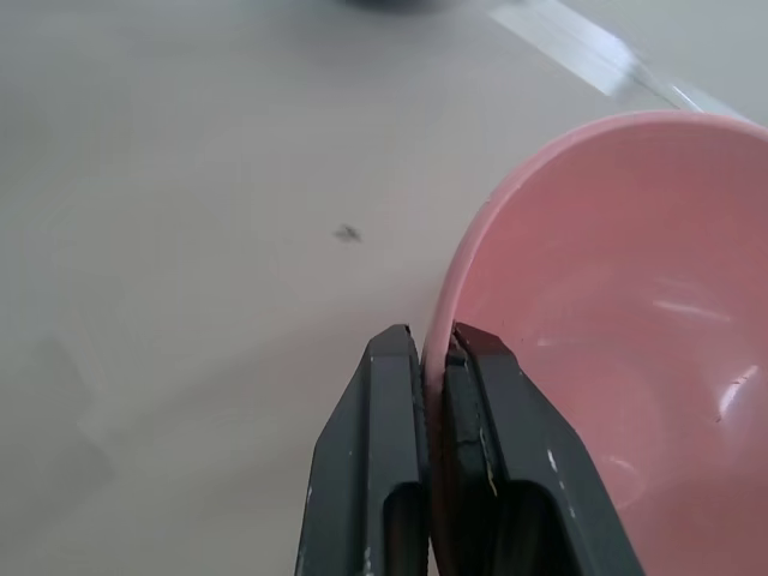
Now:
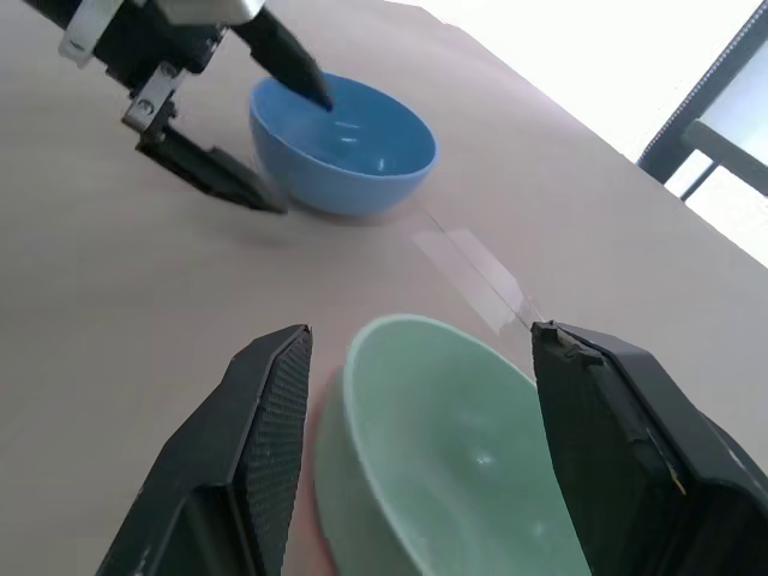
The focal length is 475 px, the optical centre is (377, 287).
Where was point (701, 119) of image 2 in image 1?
out of view
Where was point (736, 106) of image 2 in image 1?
out of view
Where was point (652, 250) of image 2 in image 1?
out of view
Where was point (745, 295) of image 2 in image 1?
out of view
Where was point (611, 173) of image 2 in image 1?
out of view
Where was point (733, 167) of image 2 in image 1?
out of view
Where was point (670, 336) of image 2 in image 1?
out of view
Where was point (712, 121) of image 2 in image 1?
out of view
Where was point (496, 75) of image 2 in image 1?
out of view
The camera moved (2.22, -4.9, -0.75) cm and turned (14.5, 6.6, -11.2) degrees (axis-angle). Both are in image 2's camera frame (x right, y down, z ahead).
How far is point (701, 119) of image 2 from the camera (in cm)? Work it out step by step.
Same point in image 1: out of view, so can't triangulate
Depth ≈ 85.1 cm
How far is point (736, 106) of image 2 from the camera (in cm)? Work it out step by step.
Same point in image 1: out of view, so can't triangulate
Depth ≈ 82.1 cm
